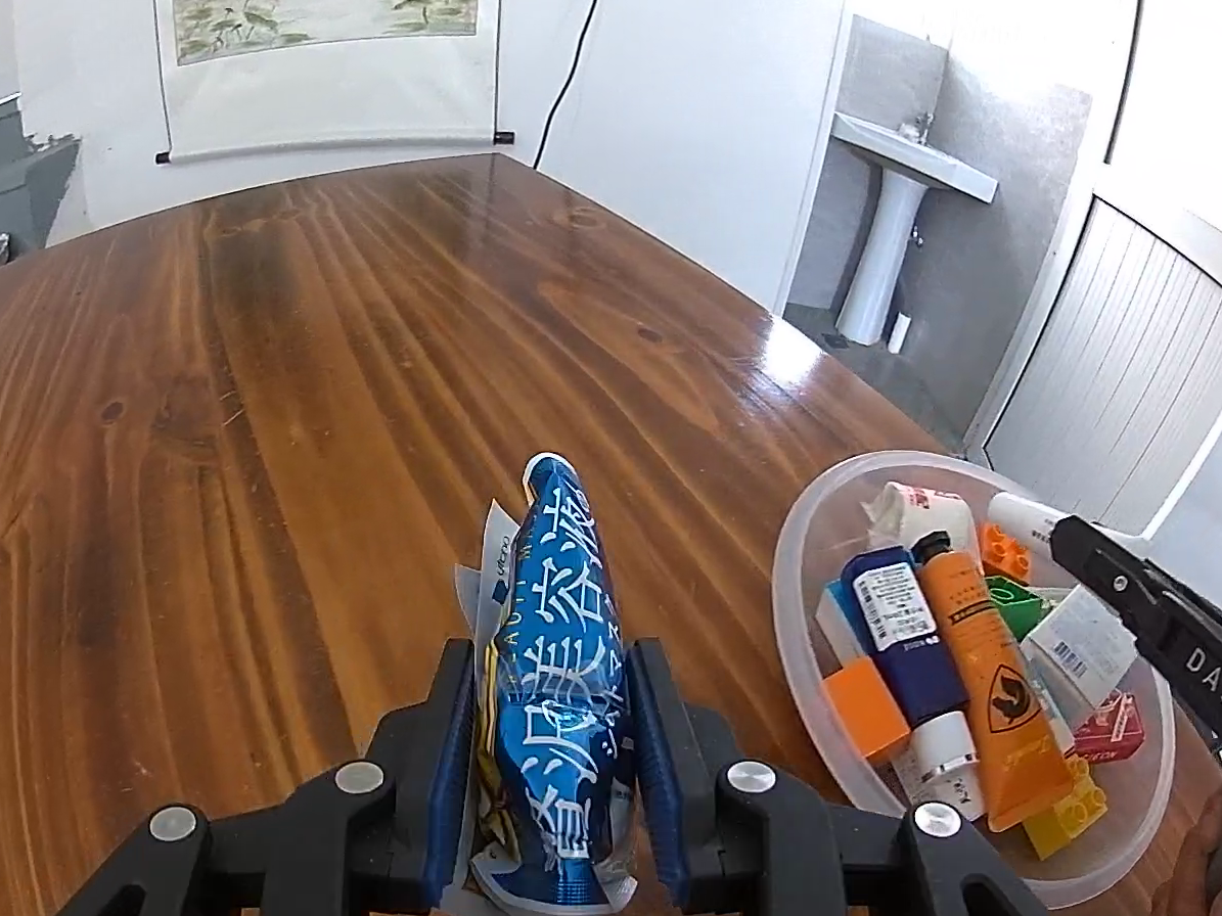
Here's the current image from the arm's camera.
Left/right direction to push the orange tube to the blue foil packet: left.
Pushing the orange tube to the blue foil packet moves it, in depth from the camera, closer
